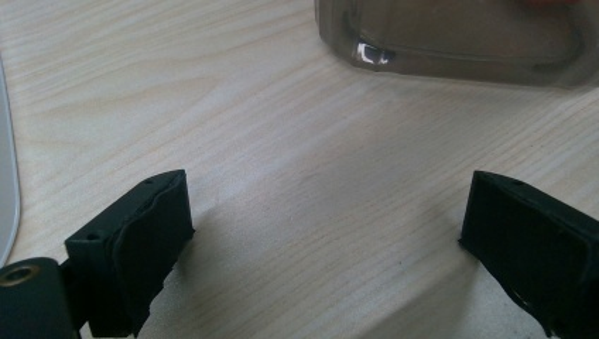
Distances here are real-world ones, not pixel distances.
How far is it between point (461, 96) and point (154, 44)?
0.455 ft

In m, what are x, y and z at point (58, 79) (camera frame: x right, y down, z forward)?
(-0.105, -0.039, 0.133)

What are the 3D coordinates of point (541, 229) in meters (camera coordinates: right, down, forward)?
(0.051, 0.013, 0.064)

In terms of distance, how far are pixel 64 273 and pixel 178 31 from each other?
122mm

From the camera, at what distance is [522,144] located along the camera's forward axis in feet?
0.386

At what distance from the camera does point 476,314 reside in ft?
0.304

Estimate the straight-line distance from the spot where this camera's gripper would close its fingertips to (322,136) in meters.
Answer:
0.021

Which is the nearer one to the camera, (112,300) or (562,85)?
(112,300)

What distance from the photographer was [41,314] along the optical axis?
0.048 meters

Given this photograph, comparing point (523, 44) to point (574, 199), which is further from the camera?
point (523, 44)

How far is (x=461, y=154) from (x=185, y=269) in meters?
0.107

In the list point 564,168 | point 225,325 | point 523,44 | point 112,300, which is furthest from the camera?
point 523,44

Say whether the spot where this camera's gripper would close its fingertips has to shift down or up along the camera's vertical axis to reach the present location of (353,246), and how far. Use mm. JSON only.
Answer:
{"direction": "down", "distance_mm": 18}

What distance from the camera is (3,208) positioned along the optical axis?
107 millimetres

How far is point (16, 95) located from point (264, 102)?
0.348 ft

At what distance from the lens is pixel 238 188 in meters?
0.111

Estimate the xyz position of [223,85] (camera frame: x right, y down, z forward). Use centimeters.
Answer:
(-3.2, -3.6, 13.1)

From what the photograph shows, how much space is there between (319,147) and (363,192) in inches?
0.94

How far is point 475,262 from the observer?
3.90 inches

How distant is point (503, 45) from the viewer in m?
0.137

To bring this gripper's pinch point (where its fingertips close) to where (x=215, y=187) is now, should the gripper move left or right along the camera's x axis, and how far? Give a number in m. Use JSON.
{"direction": "left", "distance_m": 0.040}

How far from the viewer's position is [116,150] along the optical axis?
4.64 inches

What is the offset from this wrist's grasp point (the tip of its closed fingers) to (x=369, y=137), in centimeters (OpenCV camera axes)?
(1.8, -2.0, 0.6)

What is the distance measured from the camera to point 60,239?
0.103 metres

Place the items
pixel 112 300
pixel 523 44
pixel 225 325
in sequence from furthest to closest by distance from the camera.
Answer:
pixel 523 44, pixel 225 325, pixel 112 300

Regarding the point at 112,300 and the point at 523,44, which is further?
the point at 523,44

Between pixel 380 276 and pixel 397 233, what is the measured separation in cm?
1.5
